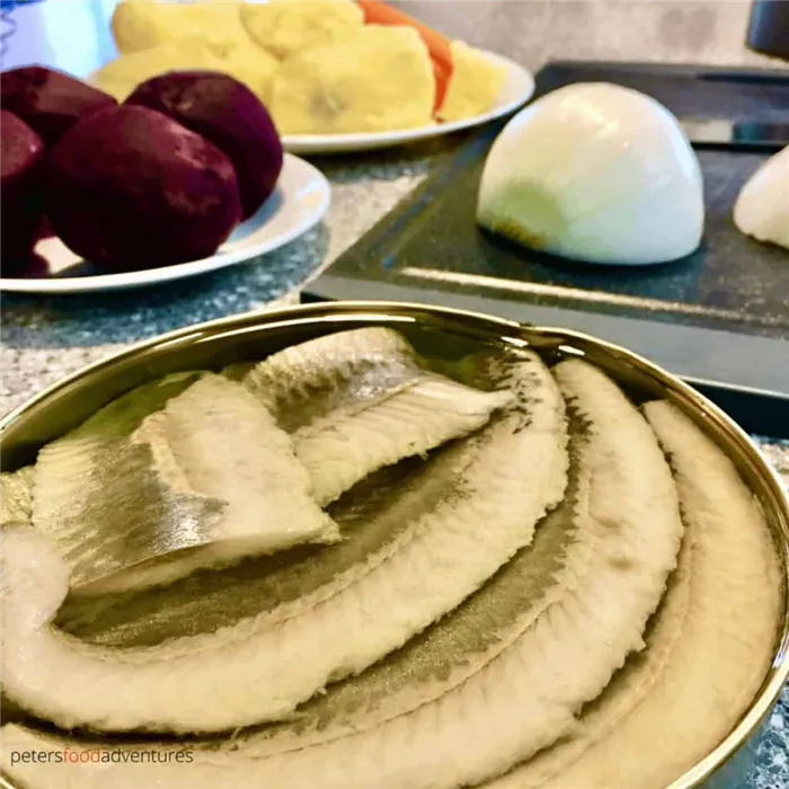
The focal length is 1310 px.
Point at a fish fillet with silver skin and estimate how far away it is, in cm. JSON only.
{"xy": [175, 488], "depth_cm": 32.5}
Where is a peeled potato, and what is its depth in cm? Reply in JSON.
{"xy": [356, 85], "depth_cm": 58.1}
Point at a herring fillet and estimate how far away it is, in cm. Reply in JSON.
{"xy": [269, 573], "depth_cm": 31.3}
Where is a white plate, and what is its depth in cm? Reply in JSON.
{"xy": [386, 140], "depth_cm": 57.8}
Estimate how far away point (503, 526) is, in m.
0.319
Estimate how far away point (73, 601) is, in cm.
30.7
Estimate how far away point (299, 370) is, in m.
0.365
